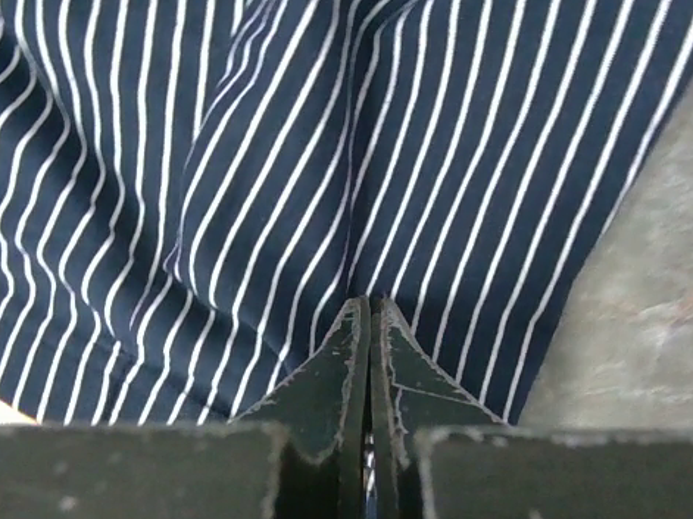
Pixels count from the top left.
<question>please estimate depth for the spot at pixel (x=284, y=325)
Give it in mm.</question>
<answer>The camera is 152 millimeters from the spot at pixel (x=284, y=325).</answer>
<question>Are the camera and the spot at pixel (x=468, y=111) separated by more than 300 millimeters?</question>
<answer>No</answer>
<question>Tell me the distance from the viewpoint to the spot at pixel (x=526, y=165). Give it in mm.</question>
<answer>Approximately 139 millimeters.</answer>
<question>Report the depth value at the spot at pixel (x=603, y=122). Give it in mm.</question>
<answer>Roughly 136 millimeters.</answer>
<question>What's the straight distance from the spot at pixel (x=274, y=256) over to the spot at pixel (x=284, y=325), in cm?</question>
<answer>I'd say 1.7 centimeters.</answer>
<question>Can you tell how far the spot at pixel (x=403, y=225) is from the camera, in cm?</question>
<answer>It's about 14.7 centimeters away.</answer>
